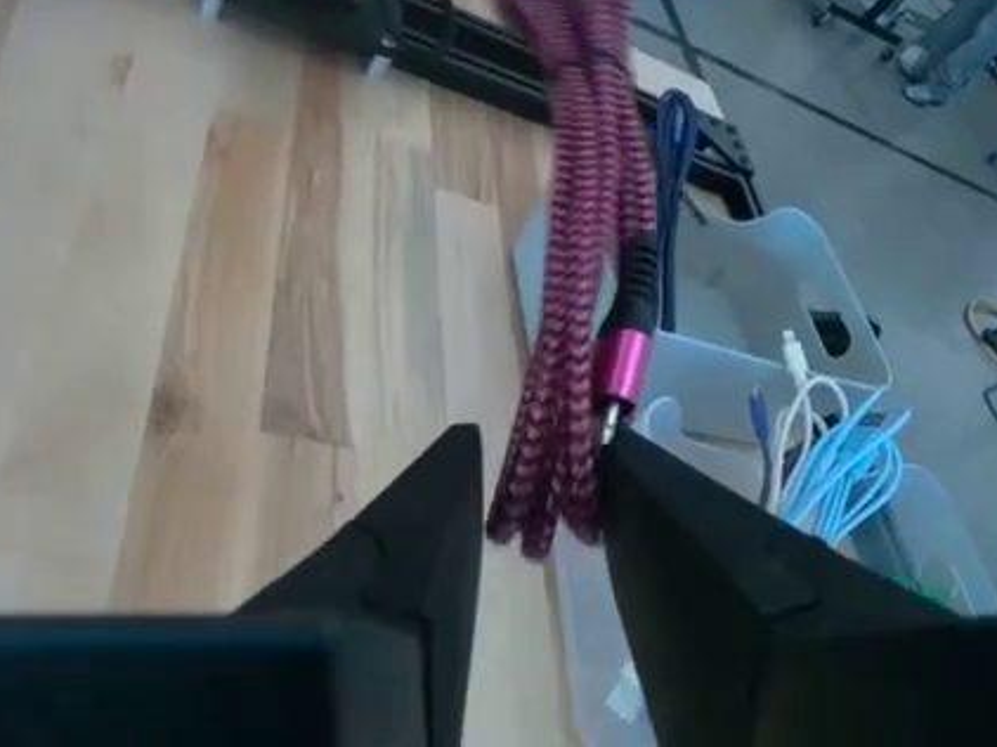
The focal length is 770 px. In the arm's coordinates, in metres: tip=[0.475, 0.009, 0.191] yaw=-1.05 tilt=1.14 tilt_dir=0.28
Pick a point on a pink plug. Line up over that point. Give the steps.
Pink plug: at (622, 379)
Going straight down, the gripper lands at: (543, 453)
Gap right in the picture ~ 0.004 m
Gap up in the picture ~ 0.005 m
Picture right, in the arm's axes = (cos(yaw), sin(yaw)) = (cos(-1.05), sin(-1.05)) = (0.498, -0.867)
Picture up, in the arm's axes = (-sin(yaw), cos(yaw)) = (0.867, 0.498)
Move = gap right * picture right + gap up * picture up = 0.004 * (0.498, -0.867) + 0.005 * (0.867, 0.498) = (0.006, -0.001) m
New position = tip + move = (0.475, 0.009) + (0.006, -0.001) = (0.481, 0.008) m
Distance to move = sqrt(0.006**2 + (-0.001)**2) = 0.006 m
Lined up already (within 0.02 m)? 0.006 < 0.02, so yes
